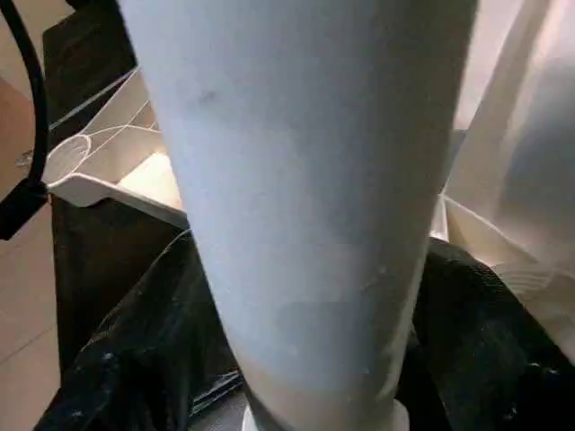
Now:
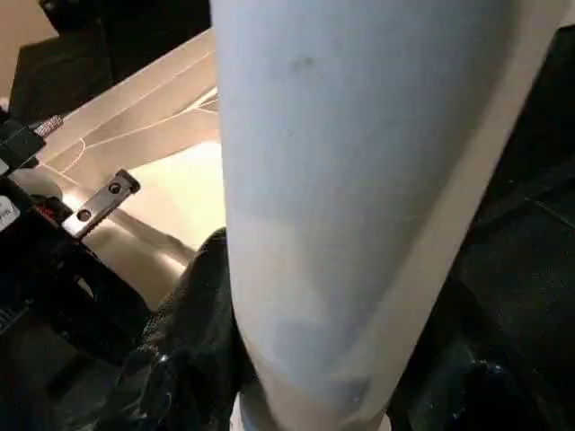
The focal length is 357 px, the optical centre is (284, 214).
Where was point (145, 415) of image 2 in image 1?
on the gripper
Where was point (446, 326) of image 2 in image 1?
on the gripper
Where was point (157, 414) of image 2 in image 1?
on the gripper
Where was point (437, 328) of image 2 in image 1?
on the gripper
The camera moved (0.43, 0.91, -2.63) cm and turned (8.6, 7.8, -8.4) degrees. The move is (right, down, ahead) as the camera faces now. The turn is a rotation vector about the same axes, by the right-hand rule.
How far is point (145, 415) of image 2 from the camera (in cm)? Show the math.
Same point in image 1: it moves with the camera, so can't triangulate
Depth by eye ≈ 5.1 cm
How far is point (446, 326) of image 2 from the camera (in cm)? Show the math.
Same point in image 1: it moves with the camera, so can't triangulate
Depth by eye ≈ 6.8 cm
